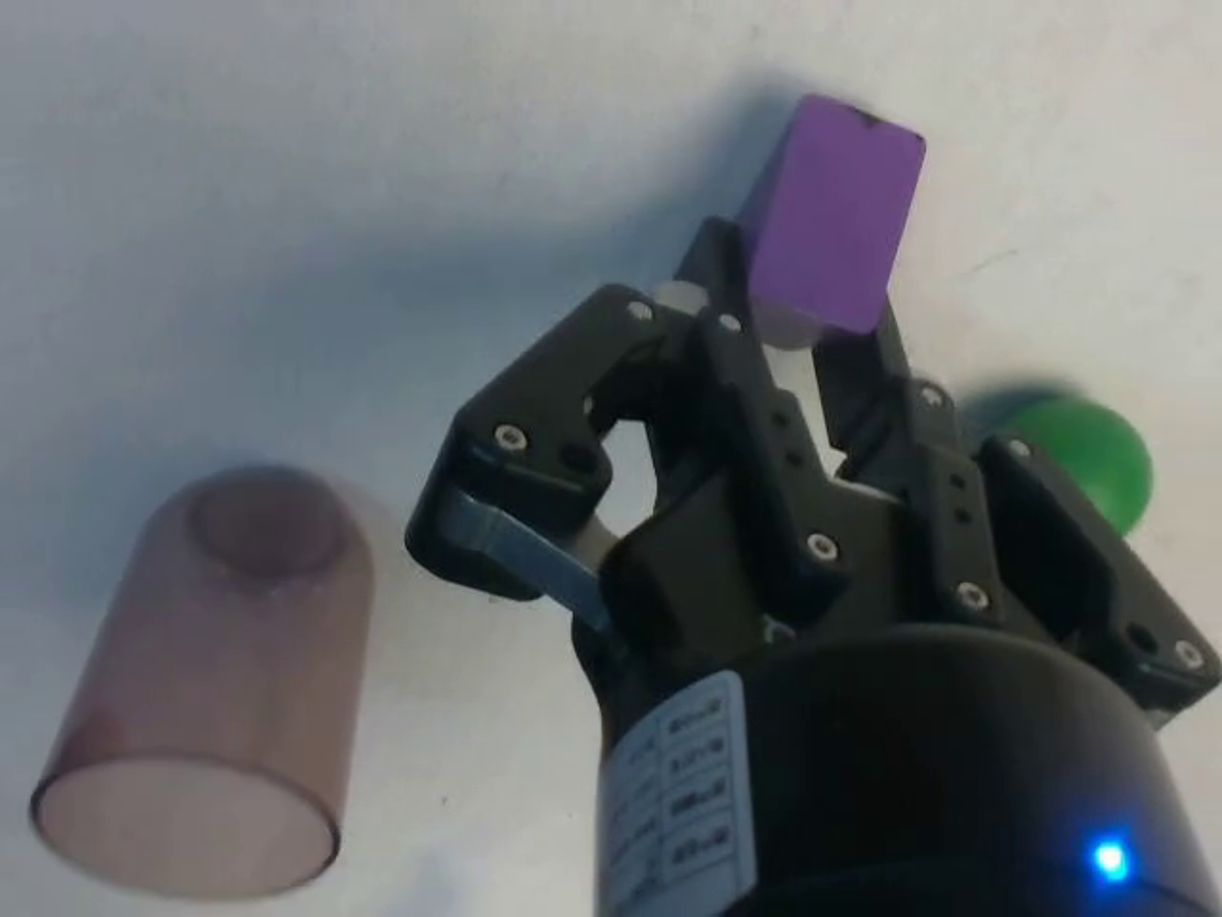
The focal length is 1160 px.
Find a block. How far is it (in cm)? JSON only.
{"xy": [833, 224], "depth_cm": 23.6}
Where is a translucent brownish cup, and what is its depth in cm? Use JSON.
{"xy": [220, 688], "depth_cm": 26.0}
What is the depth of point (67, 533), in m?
0.34
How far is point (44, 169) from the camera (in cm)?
25.7
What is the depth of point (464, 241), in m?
0.27
